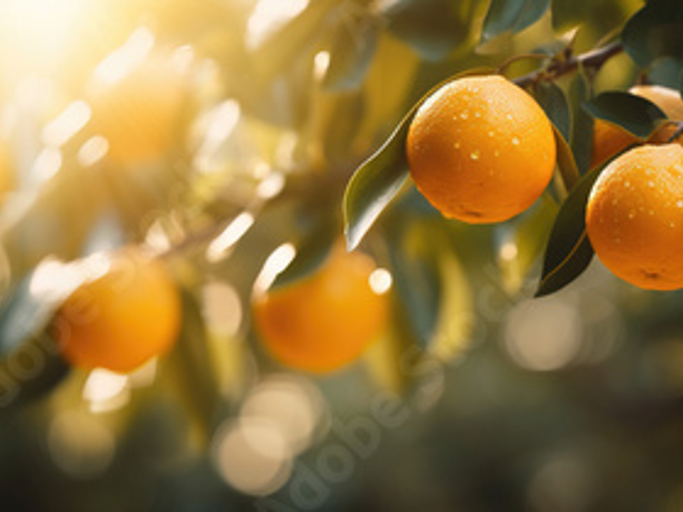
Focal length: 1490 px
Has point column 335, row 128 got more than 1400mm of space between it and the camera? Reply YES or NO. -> NO
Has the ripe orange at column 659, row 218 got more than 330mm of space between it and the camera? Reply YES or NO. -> YES
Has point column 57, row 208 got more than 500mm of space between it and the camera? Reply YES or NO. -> YES
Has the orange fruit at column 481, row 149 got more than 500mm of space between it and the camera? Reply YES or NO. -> YES
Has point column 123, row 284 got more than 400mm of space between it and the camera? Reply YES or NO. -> YES
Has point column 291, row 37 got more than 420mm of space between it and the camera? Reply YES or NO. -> YES
